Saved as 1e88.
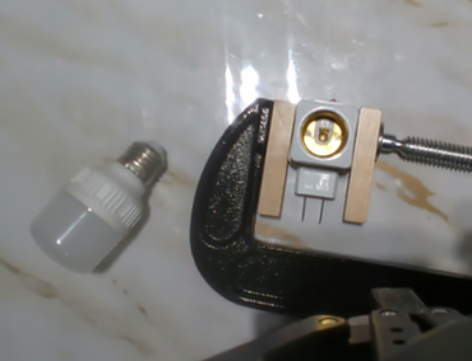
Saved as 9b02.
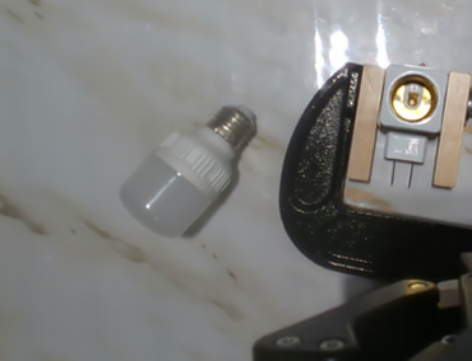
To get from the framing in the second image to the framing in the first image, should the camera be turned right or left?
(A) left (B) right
B
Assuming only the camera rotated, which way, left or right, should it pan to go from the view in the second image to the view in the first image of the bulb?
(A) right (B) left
A
